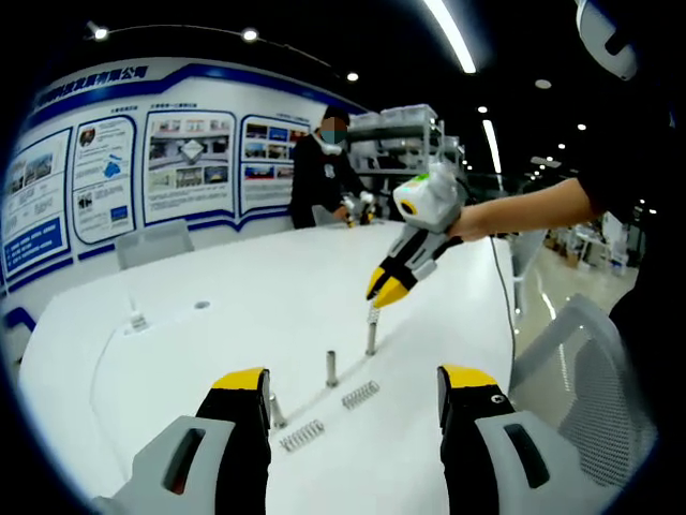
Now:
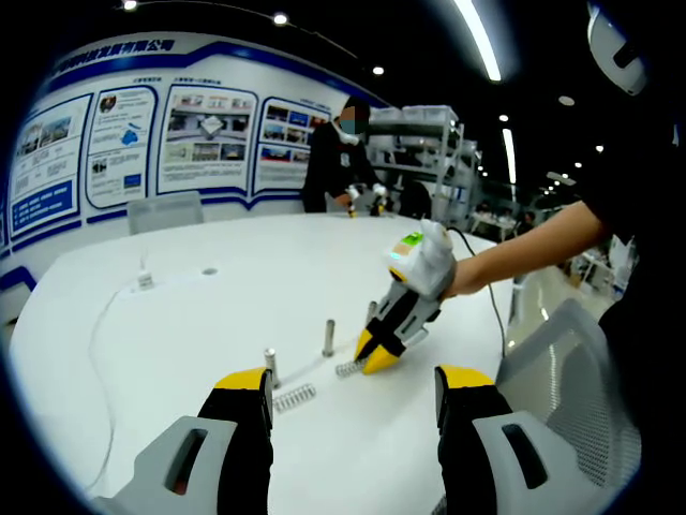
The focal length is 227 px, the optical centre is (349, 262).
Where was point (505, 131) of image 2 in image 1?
[485, 122]
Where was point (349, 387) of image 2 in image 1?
[359, 416]
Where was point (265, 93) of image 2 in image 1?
[242, 112]
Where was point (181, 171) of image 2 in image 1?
[166, 198]
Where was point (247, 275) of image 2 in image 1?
[240, 305]
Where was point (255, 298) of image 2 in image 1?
[251, 330]
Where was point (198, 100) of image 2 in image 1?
[176, 125]
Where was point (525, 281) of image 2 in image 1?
[525, 273]
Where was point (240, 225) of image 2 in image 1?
[230, 251]
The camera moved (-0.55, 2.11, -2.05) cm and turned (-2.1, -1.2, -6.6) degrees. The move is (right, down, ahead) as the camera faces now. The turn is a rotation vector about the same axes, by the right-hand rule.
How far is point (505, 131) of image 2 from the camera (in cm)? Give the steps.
In image 1: (485, 122)
Lens distortion: too large to triangulate
Depth ≈ 317.8 cm
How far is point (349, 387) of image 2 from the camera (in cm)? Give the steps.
In image 1: (359, 416)
Lens distortion: too large to triangulate
Depth ≈ 25.3 cm
